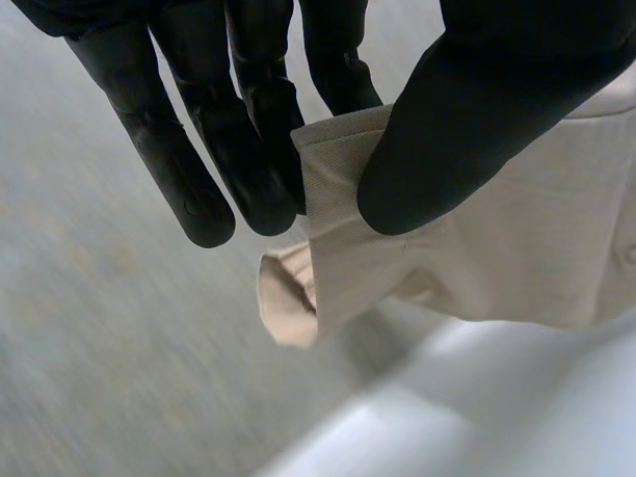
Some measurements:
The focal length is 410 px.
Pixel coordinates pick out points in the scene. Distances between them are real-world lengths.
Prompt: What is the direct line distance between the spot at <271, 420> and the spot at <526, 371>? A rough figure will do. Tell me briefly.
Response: Straight line: 15 inches.

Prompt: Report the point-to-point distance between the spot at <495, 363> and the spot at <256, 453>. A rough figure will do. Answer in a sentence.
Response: My estimate is 15 inches.

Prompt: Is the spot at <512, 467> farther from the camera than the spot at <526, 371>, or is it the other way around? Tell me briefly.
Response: The spot at <526, 371>, I'd say.

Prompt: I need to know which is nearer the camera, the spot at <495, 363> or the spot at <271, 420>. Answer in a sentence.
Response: It's the spot at <495, 363>.

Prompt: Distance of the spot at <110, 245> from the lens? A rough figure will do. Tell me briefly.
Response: 24 inches, roughly.

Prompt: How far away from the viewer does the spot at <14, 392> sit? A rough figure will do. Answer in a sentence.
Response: The spot at <14, 392> sits about 22 inches away.

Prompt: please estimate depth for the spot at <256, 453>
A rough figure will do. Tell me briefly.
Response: Maybe 25 inches.

